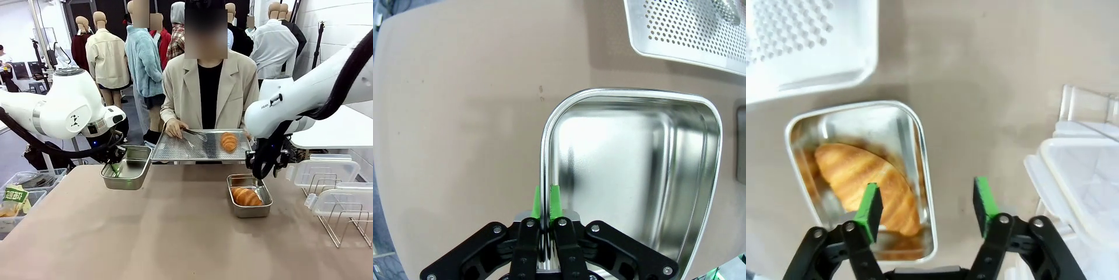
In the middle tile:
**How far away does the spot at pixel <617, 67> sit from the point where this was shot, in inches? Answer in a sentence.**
The camera is separated from the spot at pixel <617, 67> by 11.8 in.

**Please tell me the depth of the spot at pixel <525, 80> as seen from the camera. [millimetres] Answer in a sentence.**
The distance between the lens and the spot at pixel <525, 80> is 292 mm.

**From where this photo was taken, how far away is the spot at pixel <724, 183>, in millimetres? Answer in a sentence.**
In this image, the depth of the spot at pixel <724, 183> is roughly 335 mm.

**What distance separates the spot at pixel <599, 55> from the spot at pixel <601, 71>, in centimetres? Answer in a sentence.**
The actual distance between the spot at pixel <599, 55> and the spot at pixel <601, 71> is close to 2.7 cm.

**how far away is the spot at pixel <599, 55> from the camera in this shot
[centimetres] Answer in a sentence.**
The z-distance from the camera to the spot at pixel <599, 55> is 29.6 cm.

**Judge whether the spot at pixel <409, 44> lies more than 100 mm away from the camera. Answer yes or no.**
yes

